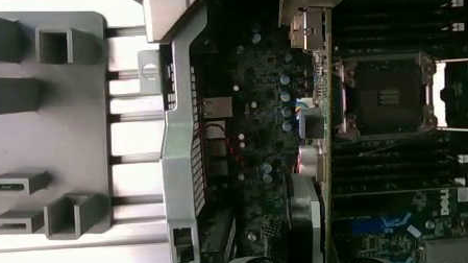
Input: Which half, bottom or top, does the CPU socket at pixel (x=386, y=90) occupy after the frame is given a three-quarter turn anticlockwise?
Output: bottom
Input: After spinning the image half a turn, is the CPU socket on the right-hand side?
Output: no
